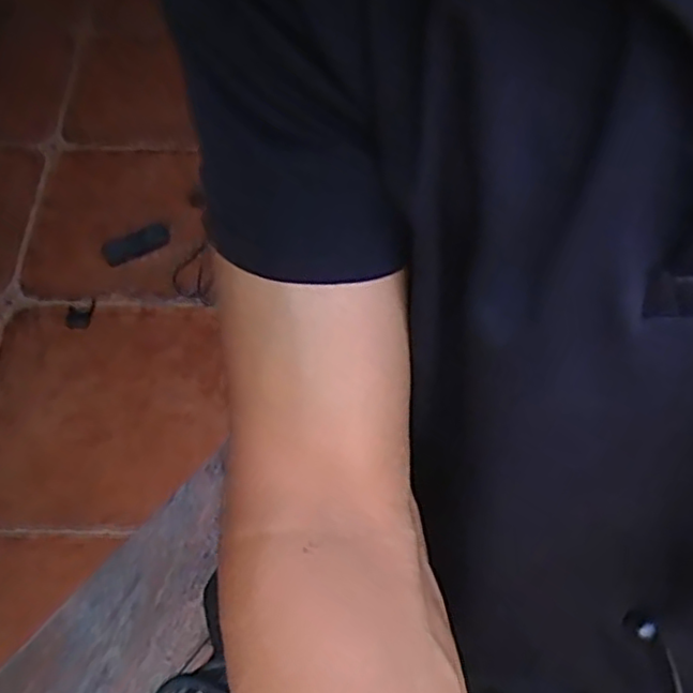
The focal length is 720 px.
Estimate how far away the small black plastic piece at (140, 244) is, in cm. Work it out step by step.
Opposite edges: (102, 257), (170, 231)
True size ~ 15.0 cm
Apparent size = sqrt((170 - 102)**2 + (257 - 231)**2) = 73 px
Distance from the camera = focal length * true size / apparent size = 720 * 15.0 / 73 = 147.9 cm
